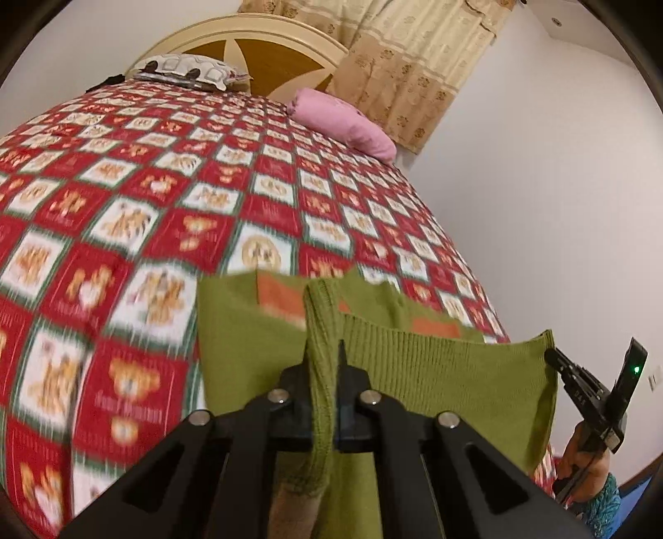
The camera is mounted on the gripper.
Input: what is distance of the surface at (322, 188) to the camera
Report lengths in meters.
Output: approximately 0.520m
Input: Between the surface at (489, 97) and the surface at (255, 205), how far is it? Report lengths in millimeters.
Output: approximately 2088mm
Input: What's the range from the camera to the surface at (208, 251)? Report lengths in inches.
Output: approximately 9.7in
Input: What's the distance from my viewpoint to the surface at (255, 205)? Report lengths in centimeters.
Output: approximately 35.4cm
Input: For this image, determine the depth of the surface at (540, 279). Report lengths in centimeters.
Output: approximately 104.5cm
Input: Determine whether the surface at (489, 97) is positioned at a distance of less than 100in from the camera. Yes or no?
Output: yes
